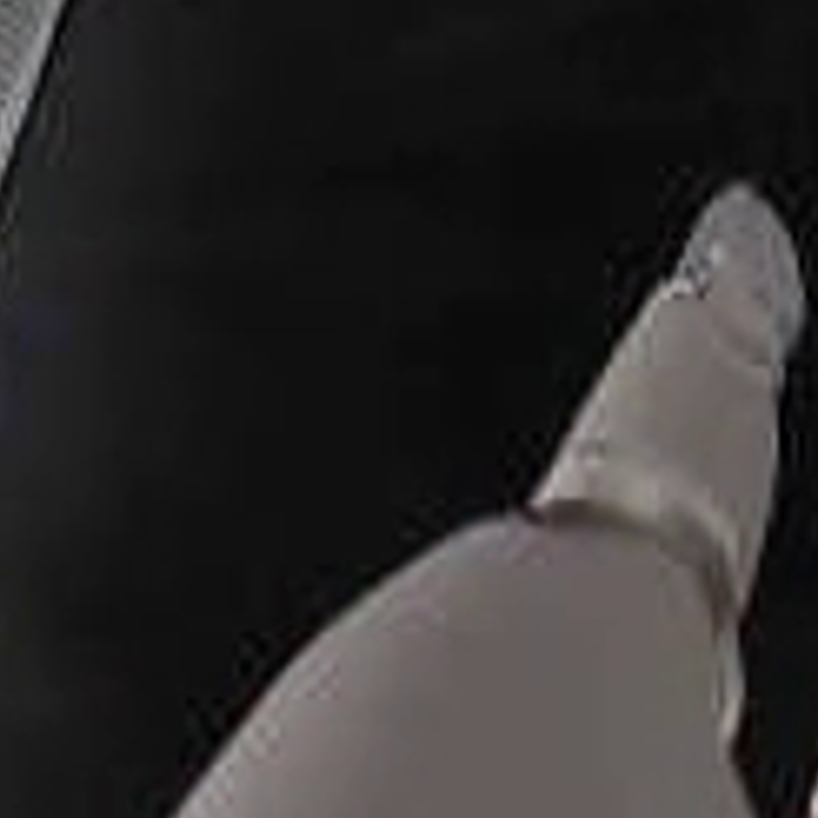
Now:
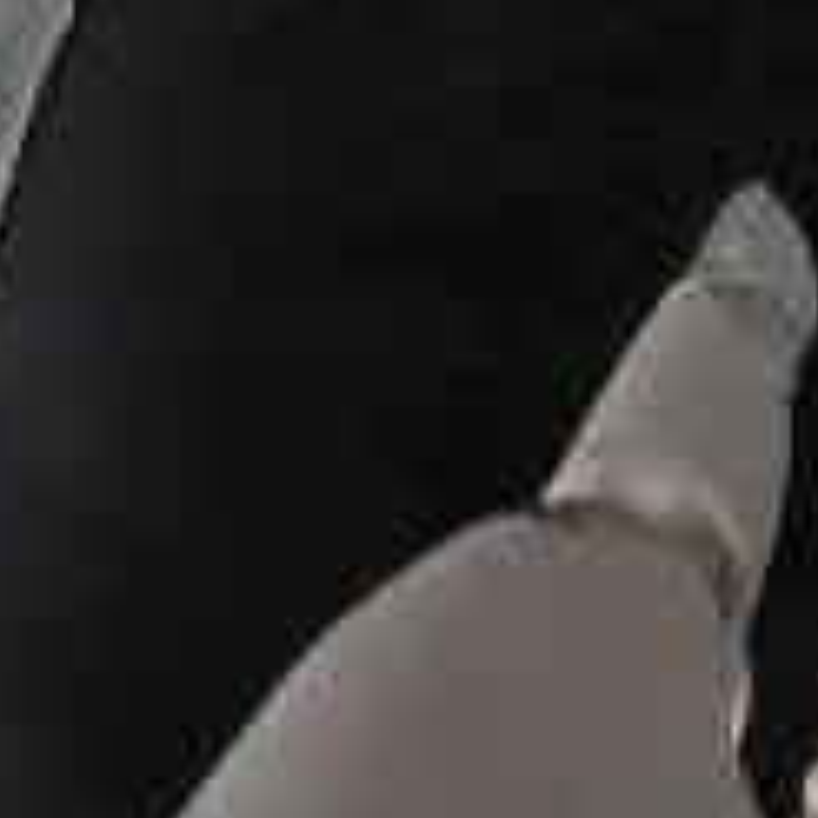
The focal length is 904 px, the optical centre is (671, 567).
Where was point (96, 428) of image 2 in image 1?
[116, 346]
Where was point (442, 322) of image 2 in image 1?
[466, 262]
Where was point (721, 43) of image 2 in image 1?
[749, 7]
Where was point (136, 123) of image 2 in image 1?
[160, 42]
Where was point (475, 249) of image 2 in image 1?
[500, 193]
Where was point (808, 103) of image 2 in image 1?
out of view
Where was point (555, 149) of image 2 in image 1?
[582, 100]
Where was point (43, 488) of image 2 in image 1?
[61, 403]
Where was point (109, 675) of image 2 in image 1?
[126, 589]
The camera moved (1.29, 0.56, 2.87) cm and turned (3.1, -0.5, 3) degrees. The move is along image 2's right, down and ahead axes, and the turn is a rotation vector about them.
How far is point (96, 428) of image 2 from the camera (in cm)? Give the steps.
Match in image 1: (116, 346)
Lens distortion: too large to triangulate
Estimated depth ≈ 90.0 cm
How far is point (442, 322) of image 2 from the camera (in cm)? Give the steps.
Match in image 1: (466, 262)
Lens distortion: too large to triangulate
Estimated depth ≈ 77.6 cm
